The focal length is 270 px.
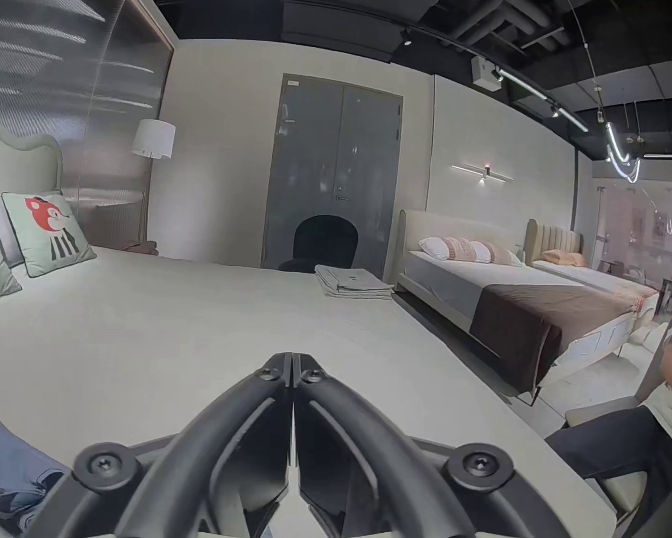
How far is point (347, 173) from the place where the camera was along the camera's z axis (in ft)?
9.389

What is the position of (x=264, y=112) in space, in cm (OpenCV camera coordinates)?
(-73.7, -169.0, 248.8)

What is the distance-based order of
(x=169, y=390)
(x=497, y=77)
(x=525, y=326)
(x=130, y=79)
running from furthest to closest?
(x=497, y=77)
(x=130, y=79)
(x=525, y=326)
(x=169, y=390)

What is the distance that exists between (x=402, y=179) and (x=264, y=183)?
62.93 inches

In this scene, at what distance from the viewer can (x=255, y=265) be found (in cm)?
288.3

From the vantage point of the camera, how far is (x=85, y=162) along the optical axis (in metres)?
1.246

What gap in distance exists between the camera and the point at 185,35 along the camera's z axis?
2.015 m

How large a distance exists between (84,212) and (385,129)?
10.275 ft

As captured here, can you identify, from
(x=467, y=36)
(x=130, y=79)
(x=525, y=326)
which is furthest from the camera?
(x=467, y=36)

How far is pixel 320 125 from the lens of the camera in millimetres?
2661

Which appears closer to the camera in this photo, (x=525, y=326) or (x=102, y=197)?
(x=525, y=326)

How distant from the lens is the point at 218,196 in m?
2.599

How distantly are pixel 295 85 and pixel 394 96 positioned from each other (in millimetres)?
1186

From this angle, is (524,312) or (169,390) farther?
(524,312)

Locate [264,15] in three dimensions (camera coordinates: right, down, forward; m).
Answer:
(-0.750, -3.005, 2.139)

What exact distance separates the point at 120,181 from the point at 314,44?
2579mm

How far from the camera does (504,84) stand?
3028 millimetres

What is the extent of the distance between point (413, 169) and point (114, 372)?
3271 mm

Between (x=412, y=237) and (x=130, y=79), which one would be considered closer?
(x=130, y=79)

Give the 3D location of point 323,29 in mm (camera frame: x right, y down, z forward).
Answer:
(-41, -2512, 2068)

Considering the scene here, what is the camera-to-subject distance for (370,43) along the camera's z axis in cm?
227.7

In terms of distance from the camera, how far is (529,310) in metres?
1.287

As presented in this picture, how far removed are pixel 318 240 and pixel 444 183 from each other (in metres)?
2.049
